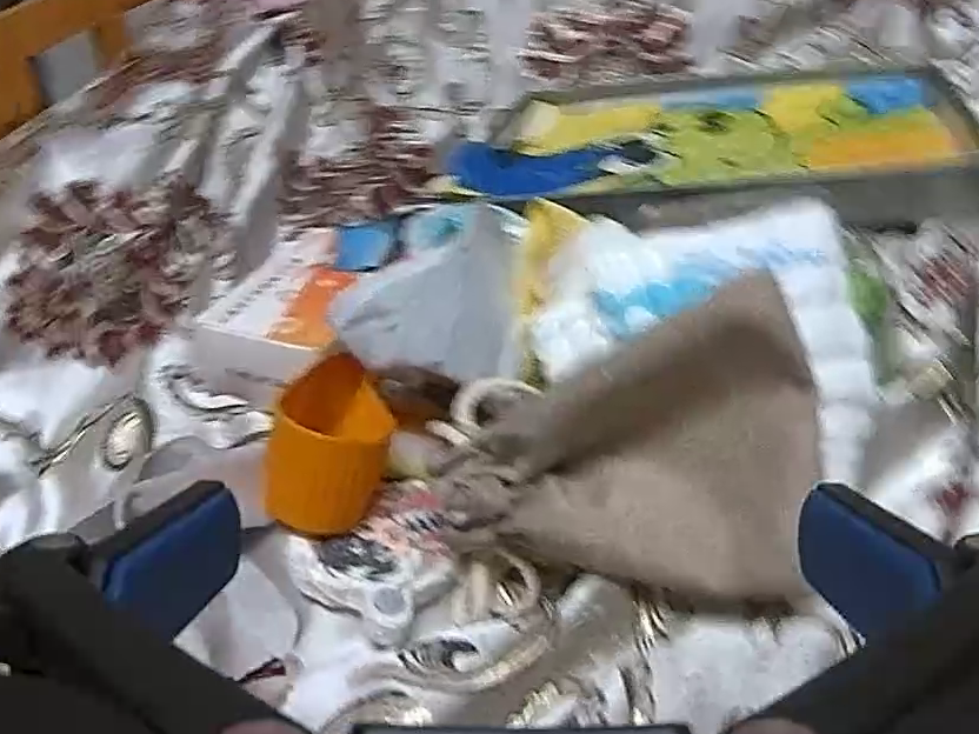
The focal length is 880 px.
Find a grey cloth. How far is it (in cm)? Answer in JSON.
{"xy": [670, 468], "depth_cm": 29.5}
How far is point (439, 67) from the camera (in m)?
0.81
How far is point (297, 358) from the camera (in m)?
0.41
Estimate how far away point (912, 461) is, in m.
0.33
